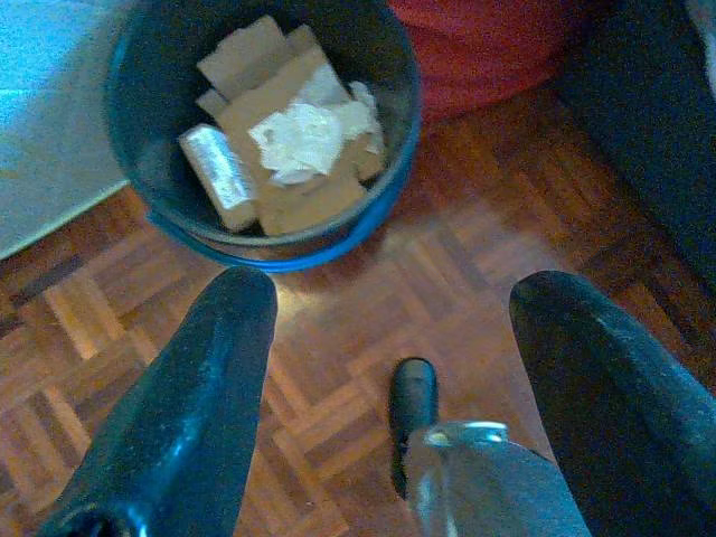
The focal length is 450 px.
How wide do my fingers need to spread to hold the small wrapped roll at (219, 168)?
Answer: Approximately 0.052 metres
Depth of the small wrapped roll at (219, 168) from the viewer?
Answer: Approximately 0.516 metres
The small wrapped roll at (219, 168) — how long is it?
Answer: Approximately 0.129 metres
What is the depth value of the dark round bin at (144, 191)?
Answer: Approximately 0.413 metres
